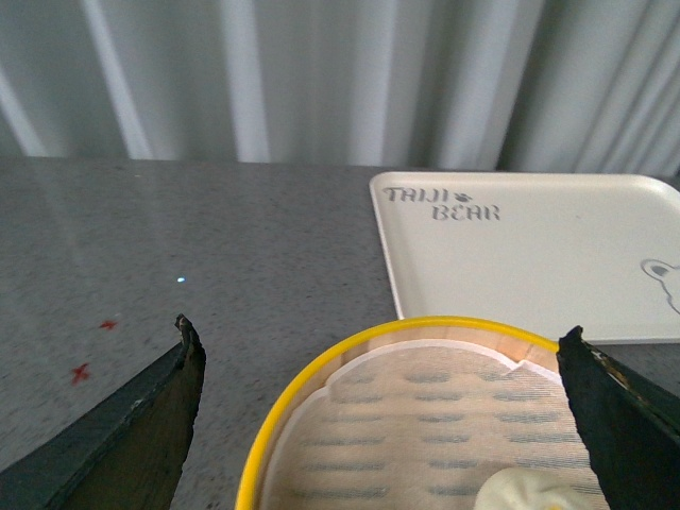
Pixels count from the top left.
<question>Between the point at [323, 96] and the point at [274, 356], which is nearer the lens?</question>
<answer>The point at [274, 356].</answer>
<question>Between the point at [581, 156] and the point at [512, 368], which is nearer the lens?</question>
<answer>The point at [512, 368].</answer>
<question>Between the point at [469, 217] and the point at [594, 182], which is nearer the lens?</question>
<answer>The point at [469, 217].</answer>
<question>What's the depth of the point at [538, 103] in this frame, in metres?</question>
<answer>About 0.553 meters.</answer>
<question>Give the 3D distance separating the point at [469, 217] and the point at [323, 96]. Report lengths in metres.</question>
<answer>About 0.235 meters.</answer>
